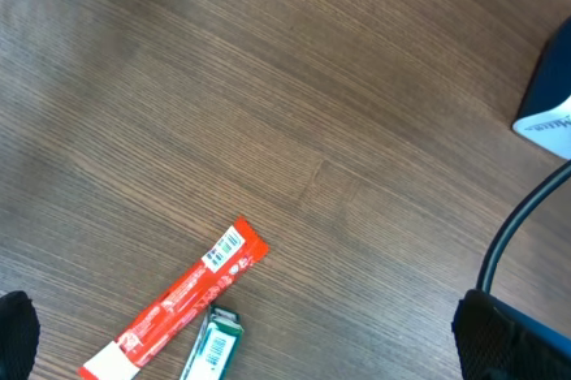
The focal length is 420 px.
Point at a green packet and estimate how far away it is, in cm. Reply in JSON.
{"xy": [219, 335], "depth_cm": 28.1}
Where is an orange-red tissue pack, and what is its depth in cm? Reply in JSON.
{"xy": [109, 370], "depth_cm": 29.7}
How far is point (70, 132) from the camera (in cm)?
29.4
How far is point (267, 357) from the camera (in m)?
0.326
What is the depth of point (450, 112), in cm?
36.0
